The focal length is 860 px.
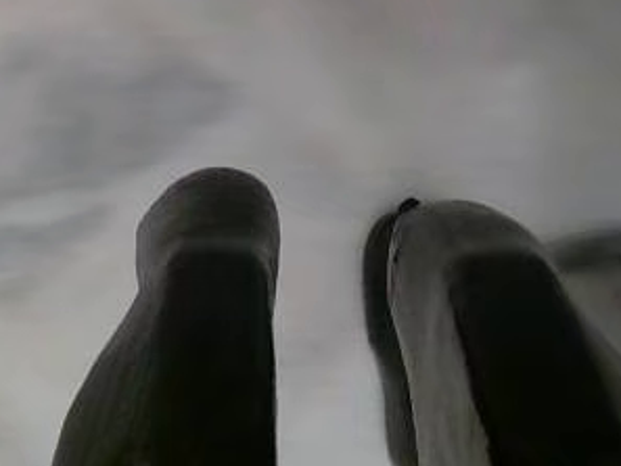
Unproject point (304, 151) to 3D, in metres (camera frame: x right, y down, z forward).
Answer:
(-0.005, -0.061, 0.628)

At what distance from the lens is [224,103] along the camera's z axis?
2.057ft

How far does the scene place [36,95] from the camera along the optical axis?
63.8 cm

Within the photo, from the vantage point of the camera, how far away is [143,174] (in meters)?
0.637

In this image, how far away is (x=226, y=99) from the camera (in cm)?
62.6

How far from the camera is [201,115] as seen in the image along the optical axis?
629 millimetres

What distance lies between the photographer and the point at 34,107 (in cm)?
63.9

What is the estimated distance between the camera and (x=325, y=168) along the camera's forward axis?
629mm

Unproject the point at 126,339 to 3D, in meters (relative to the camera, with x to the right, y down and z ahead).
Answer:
(-0.015, 0.009, 0.071)

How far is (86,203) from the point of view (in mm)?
642

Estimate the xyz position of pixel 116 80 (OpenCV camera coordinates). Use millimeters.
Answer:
(-149, -117, 631)

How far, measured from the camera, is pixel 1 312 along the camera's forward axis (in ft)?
2.162
